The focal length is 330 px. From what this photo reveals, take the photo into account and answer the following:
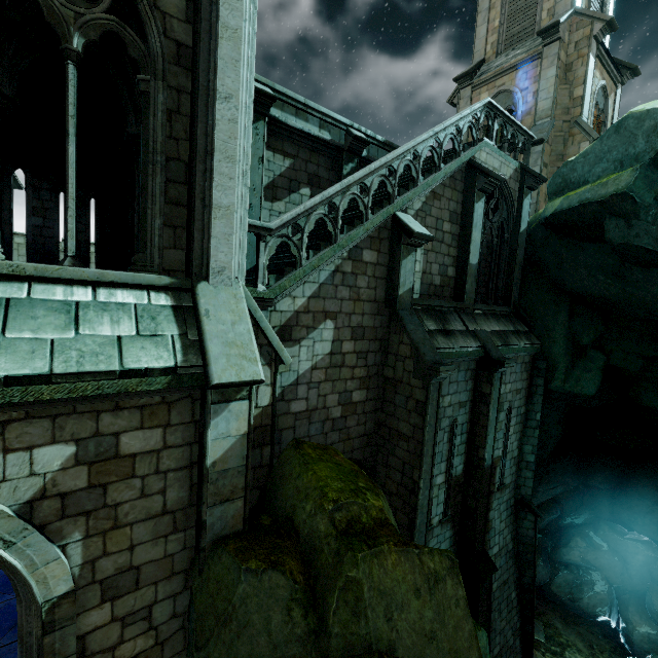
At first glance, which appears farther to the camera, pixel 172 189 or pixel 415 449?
pixel 415 449

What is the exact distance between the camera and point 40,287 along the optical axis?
407 centimetres

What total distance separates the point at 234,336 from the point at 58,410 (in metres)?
2.23

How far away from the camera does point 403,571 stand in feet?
14.2

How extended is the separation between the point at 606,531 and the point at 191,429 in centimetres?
2252

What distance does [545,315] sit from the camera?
12070 mm

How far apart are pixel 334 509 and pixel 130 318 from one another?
12.8 feet

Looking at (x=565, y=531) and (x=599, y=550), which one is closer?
(x=599, y=550)

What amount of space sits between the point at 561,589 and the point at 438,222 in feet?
66.8

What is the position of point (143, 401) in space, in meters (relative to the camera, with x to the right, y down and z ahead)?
(-2.49, 0.97, 4.42)

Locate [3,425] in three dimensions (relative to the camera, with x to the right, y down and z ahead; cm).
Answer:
(-359, 106, 363)

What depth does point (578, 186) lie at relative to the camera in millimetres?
9664

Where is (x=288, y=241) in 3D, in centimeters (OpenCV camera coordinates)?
(-85, -185, 692)

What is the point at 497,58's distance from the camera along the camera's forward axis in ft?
57.4

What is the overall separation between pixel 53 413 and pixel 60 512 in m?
1.24

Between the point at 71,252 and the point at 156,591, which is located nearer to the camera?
the point at 71,252

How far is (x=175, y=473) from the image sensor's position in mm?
4766

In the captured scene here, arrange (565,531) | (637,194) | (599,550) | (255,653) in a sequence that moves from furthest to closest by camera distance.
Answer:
(565,531), (599,550), (637,194), (255,653)

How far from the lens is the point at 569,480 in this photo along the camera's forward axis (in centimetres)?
1733

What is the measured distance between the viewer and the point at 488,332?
10578mm

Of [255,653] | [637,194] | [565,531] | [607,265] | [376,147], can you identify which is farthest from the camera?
[565,531]

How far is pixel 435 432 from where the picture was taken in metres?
8.23

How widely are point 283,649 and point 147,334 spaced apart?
4295mm
